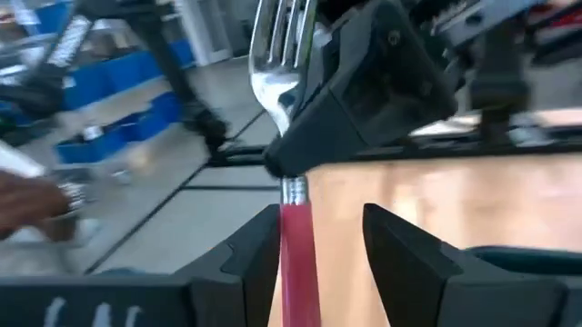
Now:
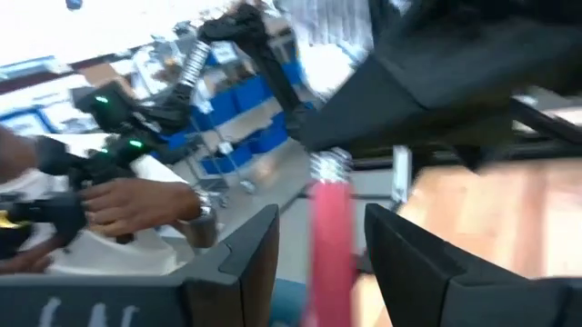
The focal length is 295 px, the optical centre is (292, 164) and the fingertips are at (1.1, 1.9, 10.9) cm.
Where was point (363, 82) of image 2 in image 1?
[323, 120]
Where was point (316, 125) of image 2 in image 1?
[288, 155]
